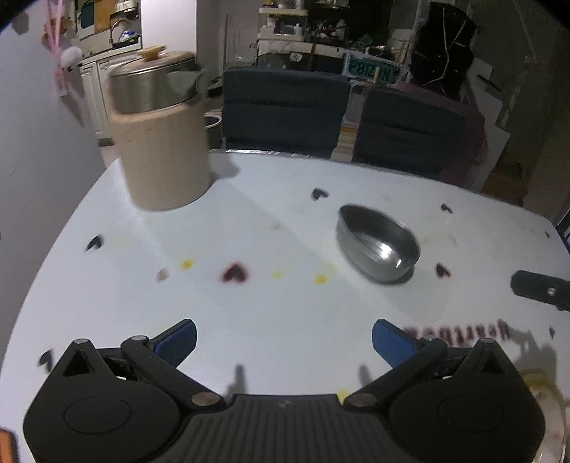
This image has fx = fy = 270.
What depth does the camera see the small steel bowl @ (379, 244) at?
A. 34 cm
B. 61 cm
Answer: A. 34 cm
Which is farther out, the white table @ (270, 313) or the point at (458, 235)?
A. the point at (458, 235)
B. the white table @ (270, 313)
Answer: A. the point at (458, 235)
Checking: how far is the point at (485, 106) from my camera right now?
A. 66 cm
B. 551 cm
C. 133 cm
D. 271 cm
Answer: C. 133 cm
What depth would a depth sensor at the camera report for the point at (324, 113)?
A. 25 cm
B. 42 cm
C. 69 cm
Answer: C. 69 cm
Now find how far the white table @ (270, 313) is from the small steel bowl @ (379, 244).
A. 18 cm
B. 12 cm
Answer: A. 18 cm
Am I right that the point at (300, 98) is closer to the camera than the point at (311, 355), or not?
A. No
B. Yes
Answer: A. No
What's the spatial distance between the point at (311, 355) and the point at (410, 140)?
A. 29 cm
B. 47 cm
C. 77 cm
Answer: C. 77 cm
What's the distance to the point at (410, 140) from the camera position?
A. 73 cm
B. 136 cm
Answer: A. 73 cm
